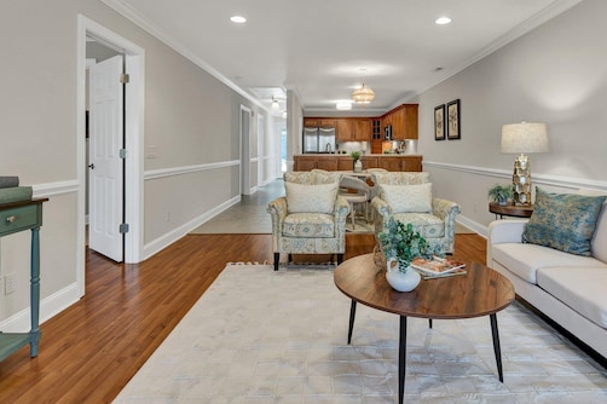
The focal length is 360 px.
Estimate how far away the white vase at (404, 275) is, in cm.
191.2
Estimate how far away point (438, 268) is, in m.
2.23
